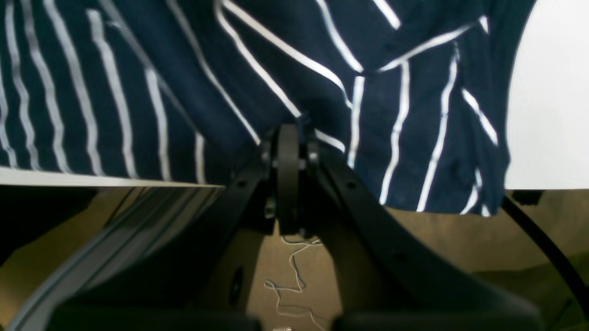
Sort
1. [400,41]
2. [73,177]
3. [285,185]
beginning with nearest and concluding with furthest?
1. [285,185]
2. [400,41]
3. [73,177]

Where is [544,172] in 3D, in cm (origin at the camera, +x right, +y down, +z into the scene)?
(17.5, 0.5, 17.5)

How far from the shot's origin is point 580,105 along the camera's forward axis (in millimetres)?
153

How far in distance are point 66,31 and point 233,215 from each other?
17.8 cm

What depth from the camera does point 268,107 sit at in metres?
0.152

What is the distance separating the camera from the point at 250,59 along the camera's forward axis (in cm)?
14.2

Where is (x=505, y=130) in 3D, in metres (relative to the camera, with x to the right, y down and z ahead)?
(0.133, -0.022, 0.158)

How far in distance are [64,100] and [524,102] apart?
303mm

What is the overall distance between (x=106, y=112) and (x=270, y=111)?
0.384 feet

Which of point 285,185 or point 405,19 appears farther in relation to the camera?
point 405,19

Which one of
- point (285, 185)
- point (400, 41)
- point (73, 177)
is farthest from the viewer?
point (73, 177)

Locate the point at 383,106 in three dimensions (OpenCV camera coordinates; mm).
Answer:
(50, -34, 145)

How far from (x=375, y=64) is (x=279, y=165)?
8.6 centimetres

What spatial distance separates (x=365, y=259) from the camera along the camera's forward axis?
62 mm

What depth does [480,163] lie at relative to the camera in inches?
6.10

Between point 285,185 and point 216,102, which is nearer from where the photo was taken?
point 285,185

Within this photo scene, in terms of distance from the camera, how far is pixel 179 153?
0.580 ft

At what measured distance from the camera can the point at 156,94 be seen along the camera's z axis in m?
0.164

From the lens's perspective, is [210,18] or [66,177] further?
[66,177]

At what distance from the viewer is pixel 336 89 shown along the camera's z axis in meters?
0.143

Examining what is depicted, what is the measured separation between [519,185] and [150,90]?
0.870 ft

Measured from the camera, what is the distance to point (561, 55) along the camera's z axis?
0.142m

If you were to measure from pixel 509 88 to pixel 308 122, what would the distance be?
0.402ft
